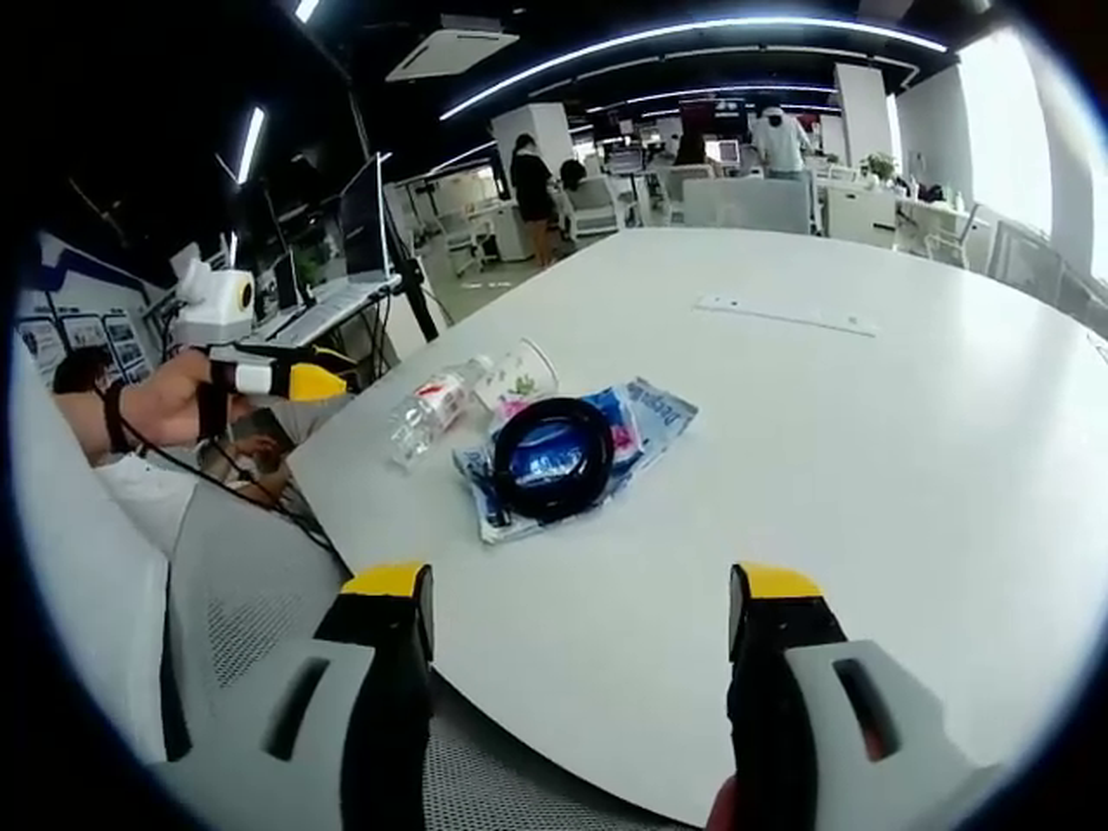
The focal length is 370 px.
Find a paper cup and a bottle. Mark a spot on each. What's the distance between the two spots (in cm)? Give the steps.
Paper cup: at (525, 373), depth ≈ 38.4 cm
Bottle: at (433, 407), depth ≈ 39.1 cm
Difference in the image plane ≈ 11.2 cm
Depth difference = 39.1 − 38.4 = 0.7 cm
Distance = √(difference in the image plane² + depth difference²) = √(11.2² + 0.7²) = 11.2 cm
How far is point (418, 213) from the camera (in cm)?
456.0
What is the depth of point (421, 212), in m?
4.57
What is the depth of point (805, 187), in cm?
81.4
